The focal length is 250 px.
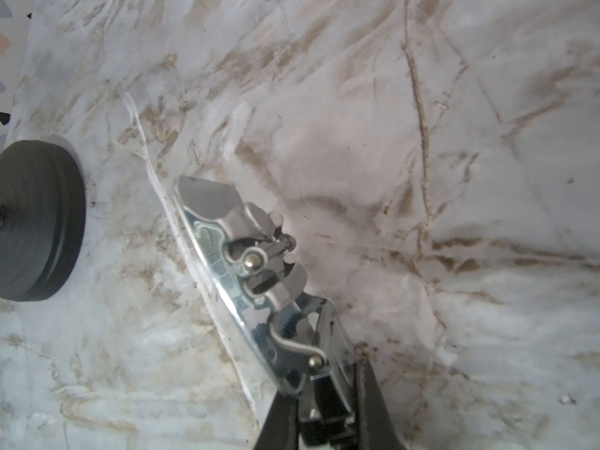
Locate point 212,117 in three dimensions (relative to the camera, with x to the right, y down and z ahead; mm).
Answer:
(-48, -56, 146)

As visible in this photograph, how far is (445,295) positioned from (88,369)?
0.711 ft

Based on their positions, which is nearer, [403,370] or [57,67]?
[403,370]

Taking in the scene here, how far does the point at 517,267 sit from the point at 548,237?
0.045 ft

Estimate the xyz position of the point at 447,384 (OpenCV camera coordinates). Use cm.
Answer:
(5.6, 5.6, 9.0)

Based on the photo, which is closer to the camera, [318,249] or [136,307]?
[318,249]

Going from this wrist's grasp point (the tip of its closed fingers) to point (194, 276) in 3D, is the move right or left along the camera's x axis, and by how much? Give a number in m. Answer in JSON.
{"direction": "left", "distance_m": 0.063}

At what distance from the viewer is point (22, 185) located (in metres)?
0.188

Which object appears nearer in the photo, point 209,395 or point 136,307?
point 209,395

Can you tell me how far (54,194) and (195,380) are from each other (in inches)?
6.02

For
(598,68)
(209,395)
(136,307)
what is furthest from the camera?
(136,307)

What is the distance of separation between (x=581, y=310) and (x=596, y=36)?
0.286 ft

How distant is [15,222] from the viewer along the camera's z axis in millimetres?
186

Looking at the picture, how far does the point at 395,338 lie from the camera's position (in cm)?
9.9

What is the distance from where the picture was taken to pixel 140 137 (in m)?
0.168

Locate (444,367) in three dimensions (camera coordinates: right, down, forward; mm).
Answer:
(55, 51, 91)

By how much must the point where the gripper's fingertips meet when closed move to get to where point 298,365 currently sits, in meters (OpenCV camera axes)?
(-0.006, -0.017, -0.024)

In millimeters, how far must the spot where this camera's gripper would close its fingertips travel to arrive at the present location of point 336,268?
41

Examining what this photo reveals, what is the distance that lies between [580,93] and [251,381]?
17.0 cm

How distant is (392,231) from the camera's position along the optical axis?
103 millimetres

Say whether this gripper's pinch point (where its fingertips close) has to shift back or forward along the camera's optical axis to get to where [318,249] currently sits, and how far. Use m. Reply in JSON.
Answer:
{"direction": "forward", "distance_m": 0.022}

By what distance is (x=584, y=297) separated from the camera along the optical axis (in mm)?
77

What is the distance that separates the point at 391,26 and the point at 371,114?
3.7 centimetres

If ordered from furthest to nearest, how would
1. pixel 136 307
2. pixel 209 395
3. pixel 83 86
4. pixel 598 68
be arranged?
1. pixel 83 86
2. pixel 136 307
3. pixel 209 395
4. pixel 598 68

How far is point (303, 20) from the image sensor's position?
0.421ft

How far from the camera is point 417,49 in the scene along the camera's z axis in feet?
0.346

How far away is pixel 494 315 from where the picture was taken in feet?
0.283
